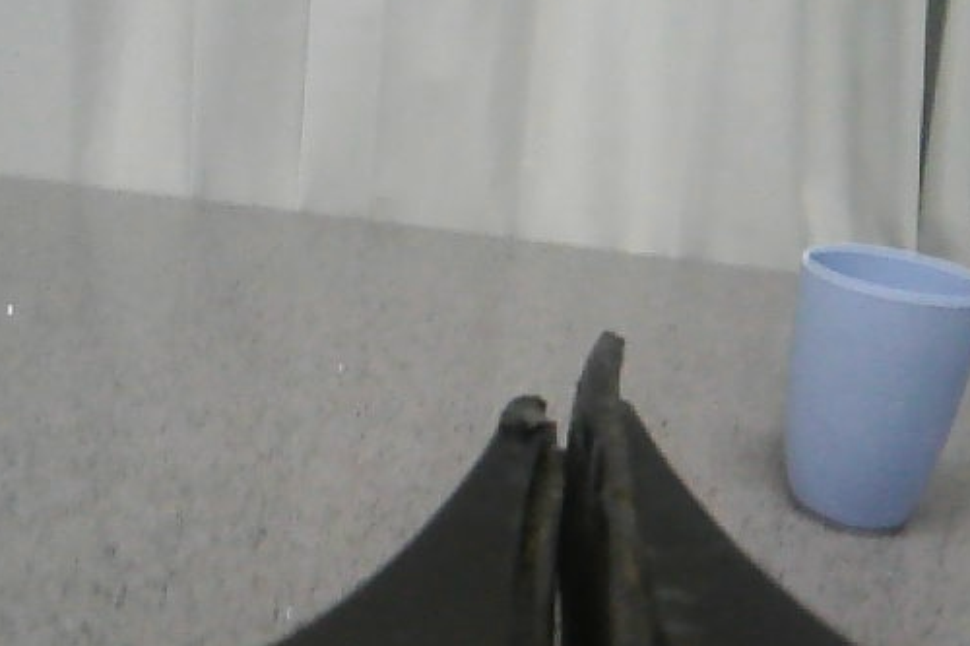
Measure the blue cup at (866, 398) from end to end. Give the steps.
True span ≈ 12.6 cm
Endpoints: (833, 523), (905, 251)
Apparent span = √((905 − 833)² + (523 − 251)²) = 281 px
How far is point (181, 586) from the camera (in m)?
0.316
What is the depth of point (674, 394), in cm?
52.8
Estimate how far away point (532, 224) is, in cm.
81.3
